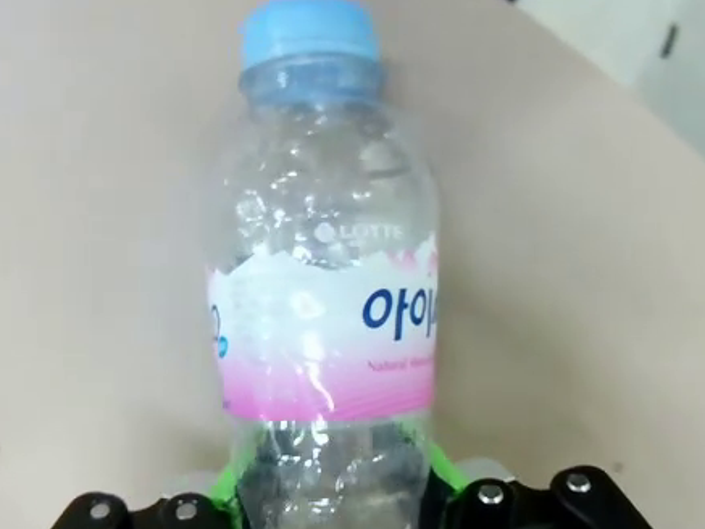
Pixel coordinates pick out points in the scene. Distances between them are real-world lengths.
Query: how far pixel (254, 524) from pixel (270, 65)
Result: 0.095 meters
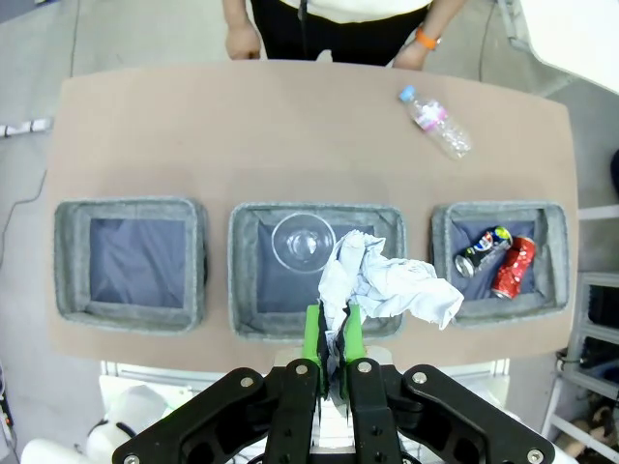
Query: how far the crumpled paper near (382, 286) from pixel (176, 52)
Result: 1.733 meters
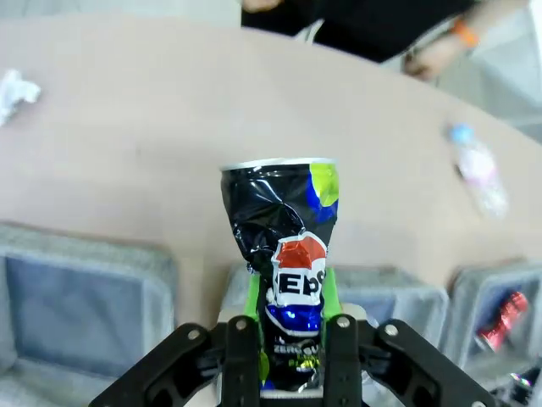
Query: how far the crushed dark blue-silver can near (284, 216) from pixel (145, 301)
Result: 0.294 meters
